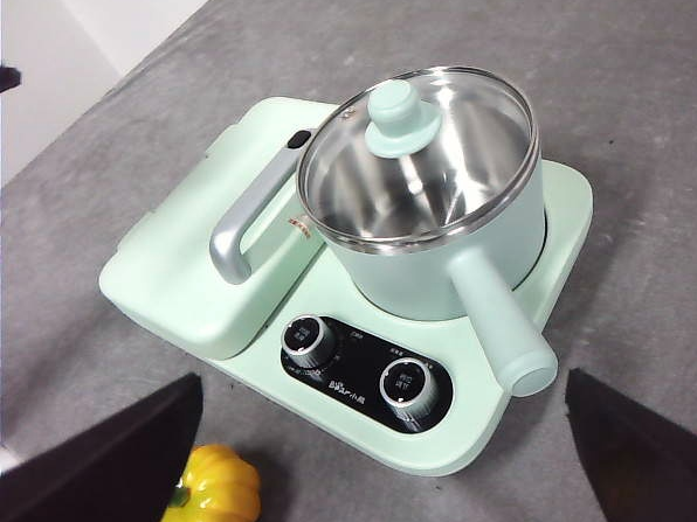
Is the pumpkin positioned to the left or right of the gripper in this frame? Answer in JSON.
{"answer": "left"}

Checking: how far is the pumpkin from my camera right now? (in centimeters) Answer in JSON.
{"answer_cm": 33.5}

